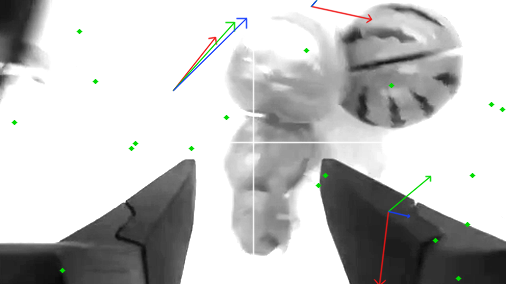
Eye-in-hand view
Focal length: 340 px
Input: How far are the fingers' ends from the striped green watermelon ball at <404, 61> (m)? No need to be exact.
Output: 0.08
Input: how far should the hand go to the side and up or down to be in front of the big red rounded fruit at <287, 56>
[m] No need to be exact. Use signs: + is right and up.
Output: [0.01, 0.03]
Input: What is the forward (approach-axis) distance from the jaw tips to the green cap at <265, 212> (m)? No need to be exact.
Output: 0.04
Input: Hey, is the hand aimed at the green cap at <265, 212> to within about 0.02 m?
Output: No.
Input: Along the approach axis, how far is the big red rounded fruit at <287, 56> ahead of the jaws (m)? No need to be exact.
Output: 0.04
